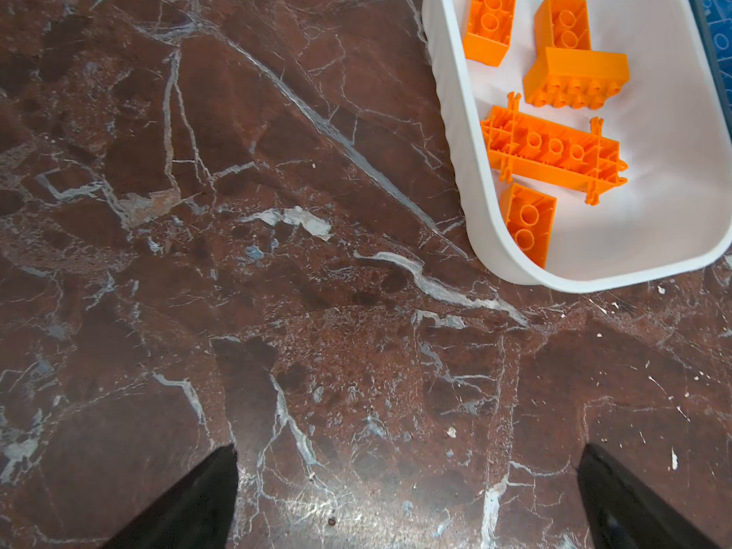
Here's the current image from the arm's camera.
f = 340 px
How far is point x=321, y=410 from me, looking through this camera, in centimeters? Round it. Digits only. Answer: 21
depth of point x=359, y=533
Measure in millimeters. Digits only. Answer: 202
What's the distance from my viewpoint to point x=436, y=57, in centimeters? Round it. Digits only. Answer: 22
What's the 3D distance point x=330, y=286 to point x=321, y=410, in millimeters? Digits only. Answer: 70
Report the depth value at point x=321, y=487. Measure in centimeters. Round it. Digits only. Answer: 20
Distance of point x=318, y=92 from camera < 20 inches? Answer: yes
